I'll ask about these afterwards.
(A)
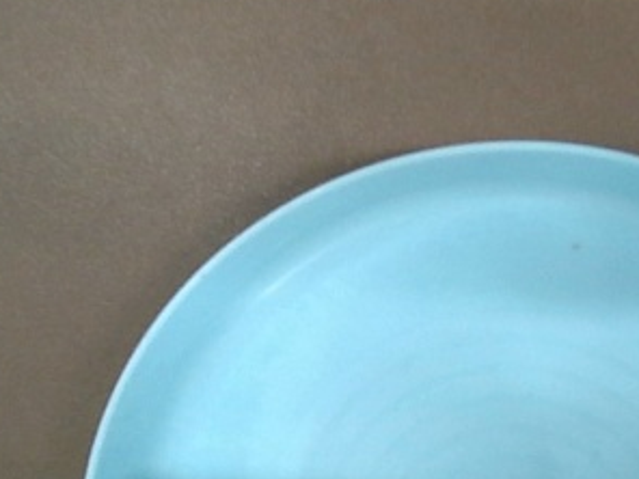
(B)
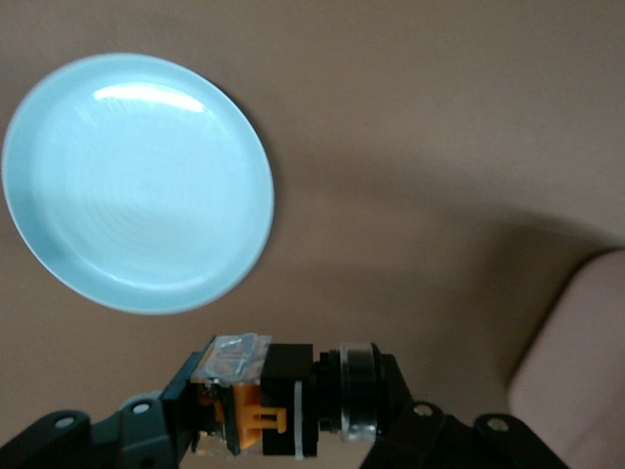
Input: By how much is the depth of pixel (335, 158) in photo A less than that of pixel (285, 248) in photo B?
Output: 4.9 in
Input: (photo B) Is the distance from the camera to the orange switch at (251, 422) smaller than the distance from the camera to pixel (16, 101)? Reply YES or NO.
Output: YES
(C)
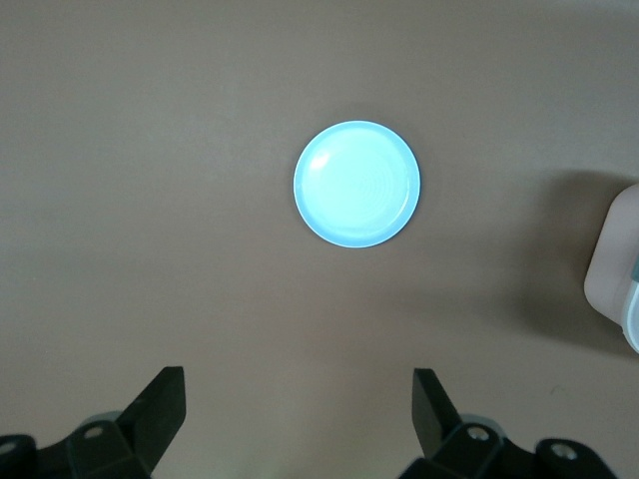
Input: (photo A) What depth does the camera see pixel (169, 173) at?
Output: 7.6 in
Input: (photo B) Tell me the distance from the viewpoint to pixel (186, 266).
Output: 11.8 in
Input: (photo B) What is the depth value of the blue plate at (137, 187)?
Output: 11.0 in
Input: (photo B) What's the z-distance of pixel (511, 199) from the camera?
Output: 12.4 in
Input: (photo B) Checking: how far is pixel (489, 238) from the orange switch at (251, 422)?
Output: 10.6 in
